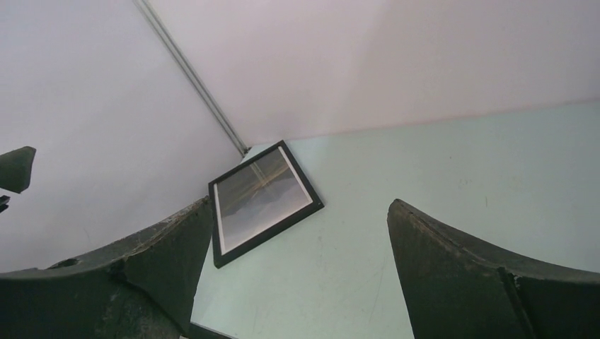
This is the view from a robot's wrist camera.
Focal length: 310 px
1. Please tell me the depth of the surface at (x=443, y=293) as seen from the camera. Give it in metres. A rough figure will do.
That's 0.09 m.
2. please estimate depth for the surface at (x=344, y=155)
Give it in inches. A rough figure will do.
Looks like 38 in.
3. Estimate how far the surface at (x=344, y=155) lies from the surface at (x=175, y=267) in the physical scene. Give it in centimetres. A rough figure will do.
About 88 cm apart.
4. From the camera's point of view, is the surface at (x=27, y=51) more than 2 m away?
No
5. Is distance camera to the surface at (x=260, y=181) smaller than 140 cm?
Yes
